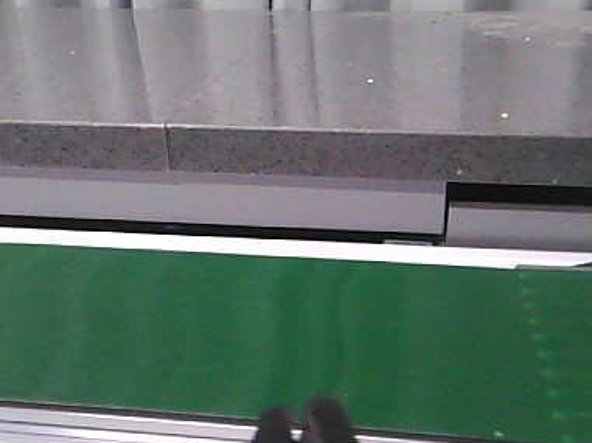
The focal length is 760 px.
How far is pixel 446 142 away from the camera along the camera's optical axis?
57.5 cm

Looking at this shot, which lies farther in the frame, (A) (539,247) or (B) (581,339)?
(A) (539,247)

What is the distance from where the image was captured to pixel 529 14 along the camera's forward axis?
1108mm

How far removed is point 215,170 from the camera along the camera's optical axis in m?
0.613

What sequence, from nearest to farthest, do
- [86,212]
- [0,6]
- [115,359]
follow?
[115,359] → [86,212] → [0,6]

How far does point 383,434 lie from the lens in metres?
0.299

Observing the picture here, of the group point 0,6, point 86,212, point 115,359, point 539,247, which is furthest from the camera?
point 0,6

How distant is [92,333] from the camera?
0.368 m

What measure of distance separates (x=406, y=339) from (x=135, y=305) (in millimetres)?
140

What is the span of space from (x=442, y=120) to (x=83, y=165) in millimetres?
292

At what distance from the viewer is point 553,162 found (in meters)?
0.568

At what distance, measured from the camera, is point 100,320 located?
0.379m

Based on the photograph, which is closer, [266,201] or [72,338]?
[72,338]

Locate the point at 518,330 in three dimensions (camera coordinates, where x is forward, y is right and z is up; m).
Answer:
(0.365, 0.106, -0.052)

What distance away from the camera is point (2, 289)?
410 millimetres

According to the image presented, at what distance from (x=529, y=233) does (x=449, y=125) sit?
0.109 m

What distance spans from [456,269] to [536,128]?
206 millimetres

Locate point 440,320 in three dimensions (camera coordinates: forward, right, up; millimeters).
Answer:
(375, 71, -49)

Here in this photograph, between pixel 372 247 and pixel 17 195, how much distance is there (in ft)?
1.008

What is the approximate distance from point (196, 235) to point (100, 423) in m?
0.347

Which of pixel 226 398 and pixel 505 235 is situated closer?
pixel 226 398

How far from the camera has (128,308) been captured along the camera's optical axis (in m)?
0.390

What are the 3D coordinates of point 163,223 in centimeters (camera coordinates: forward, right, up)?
(65.5, -11.3, -0.1)
